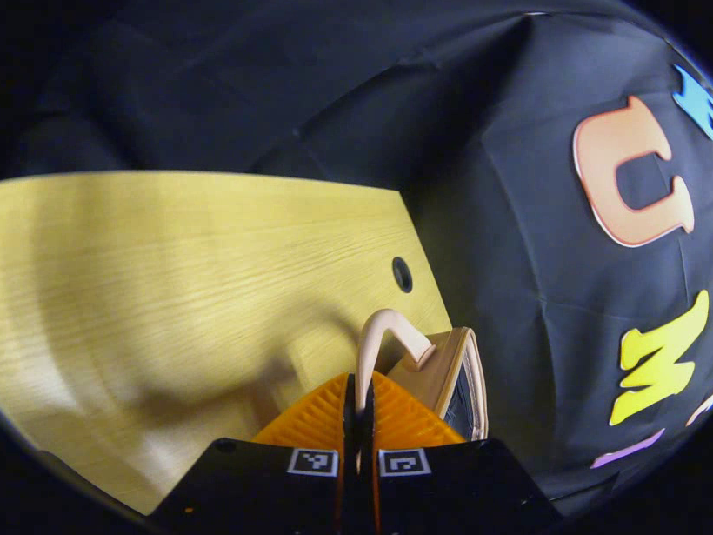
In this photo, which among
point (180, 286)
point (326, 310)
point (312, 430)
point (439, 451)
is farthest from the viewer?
point (326, 310)

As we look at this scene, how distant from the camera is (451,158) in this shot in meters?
0.379

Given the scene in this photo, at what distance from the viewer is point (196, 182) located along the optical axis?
127mm

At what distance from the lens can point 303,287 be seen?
18.2 centimetres

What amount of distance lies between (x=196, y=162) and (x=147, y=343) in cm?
43.7

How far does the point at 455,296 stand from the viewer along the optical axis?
1.452 ft

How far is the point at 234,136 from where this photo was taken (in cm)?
37.3

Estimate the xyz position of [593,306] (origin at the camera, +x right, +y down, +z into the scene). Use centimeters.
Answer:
(38.9, 7.9, 32.7)

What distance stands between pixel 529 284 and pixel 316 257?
1.147 feet

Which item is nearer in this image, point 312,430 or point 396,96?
point 312,430

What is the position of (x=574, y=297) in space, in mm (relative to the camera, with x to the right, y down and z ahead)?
(350, 60, 342)

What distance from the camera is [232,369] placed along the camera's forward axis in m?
0.119

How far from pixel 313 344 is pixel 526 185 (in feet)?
1.240

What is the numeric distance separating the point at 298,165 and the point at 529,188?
40.5 cm

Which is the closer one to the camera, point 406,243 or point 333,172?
point 406,243

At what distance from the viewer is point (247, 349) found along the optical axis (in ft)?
0.429

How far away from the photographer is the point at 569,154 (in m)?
0.292
